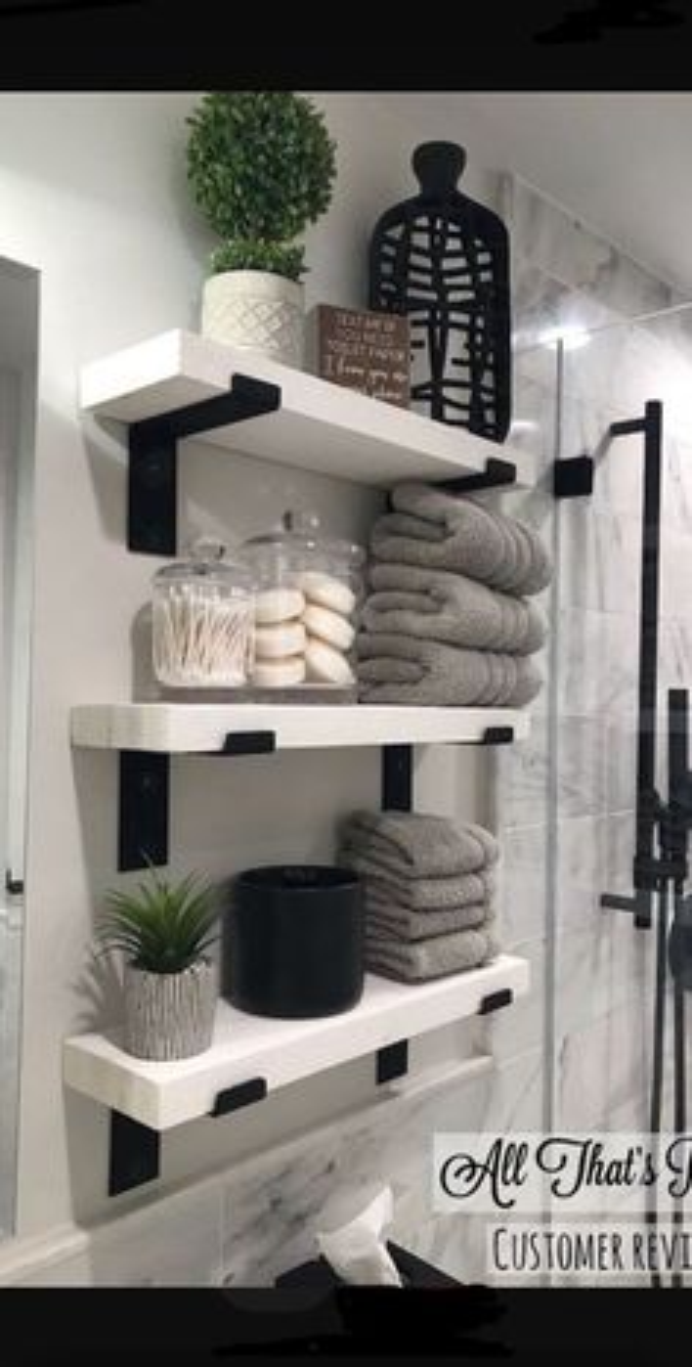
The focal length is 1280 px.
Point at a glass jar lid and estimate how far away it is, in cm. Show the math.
Location: (306, 544)
Endpoints: (250, 538), (365, 552)
Span in the image = √((365 - 250)² + (552 - 538)²) = 116 px
True span ≈ 10.3 cm
Depth = focal length × true span / span in the image = 1280 × 10.3 / 116 = 113.7 cm
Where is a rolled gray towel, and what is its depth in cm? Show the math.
Location: (450, 611)
Endpoints: (370, 594), (546, 632)
Span in the image = √((546 - 370)² + (632 - 594)²) = 180 px
True span ≈ 16.5 cm
Depth = focal length × true span / span in the image = 1280 × 16.5 / 180 = 117.3 cm
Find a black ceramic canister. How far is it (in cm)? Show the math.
Location: (294, 940)
Endpoints: (280, 1016), (312, 866)
Span in the image = √((312 - 280)² + (1016 - 866)²) = 153 px
True span ≈ 12.8 cm
Depth = focal length × true span / span in the image = 1280 × 12.8 / 153 = 107.1 cm
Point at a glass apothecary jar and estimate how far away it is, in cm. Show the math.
Location: (303, 611)
Endpoints: (303, 514), (306, 699)
Span in the image = √((306 - 303)² + (699 - 514)²) = 185 px
True span ≈ 15.8 cm
Depth = focal length × true span / span in the image = 1280 × 15.8 / 185 = 109.3 cm
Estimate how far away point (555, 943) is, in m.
1.516
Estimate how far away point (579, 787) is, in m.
1.547
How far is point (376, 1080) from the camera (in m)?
1.272
